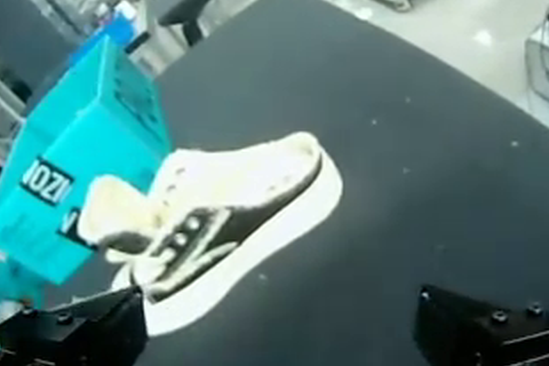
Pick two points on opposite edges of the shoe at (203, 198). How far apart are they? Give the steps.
True span ≈ 12.5 cm
Edges: (171, 156), (254, 264)
Apparent span = √((254 - 171)² + (264 - 156)²) = 136 px
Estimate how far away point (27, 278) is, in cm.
173.2
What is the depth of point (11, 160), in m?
0.59
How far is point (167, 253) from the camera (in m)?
0.29
